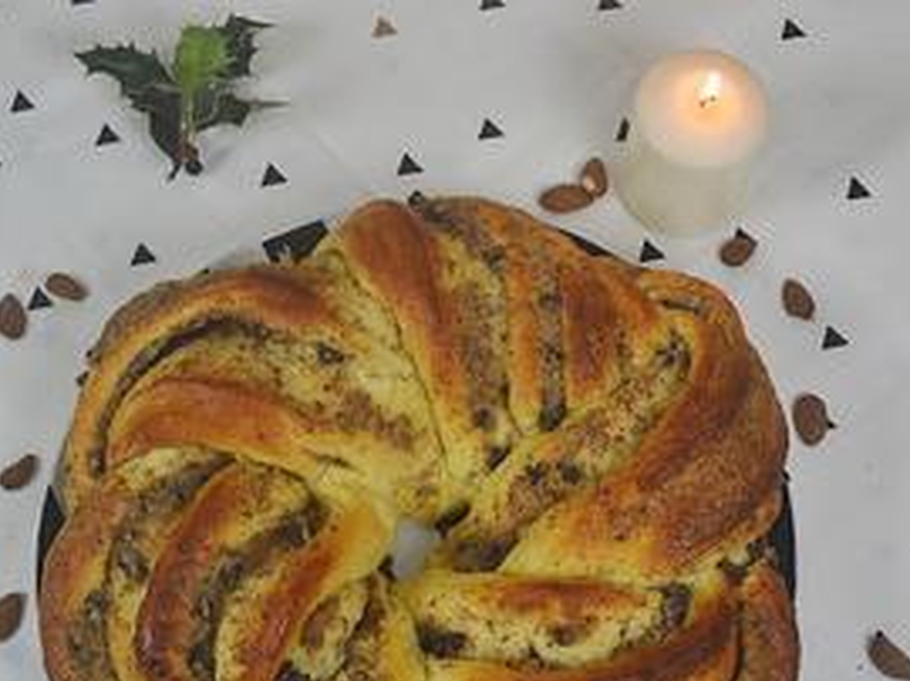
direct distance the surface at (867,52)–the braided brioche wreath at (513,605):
0.355 m
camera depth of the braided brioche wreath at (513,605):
0.876 m
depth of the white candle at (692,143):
0.992 m
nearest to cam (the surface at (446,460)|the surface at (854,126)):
the surface at (446,460)
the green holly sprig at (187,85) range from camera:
1.016 m
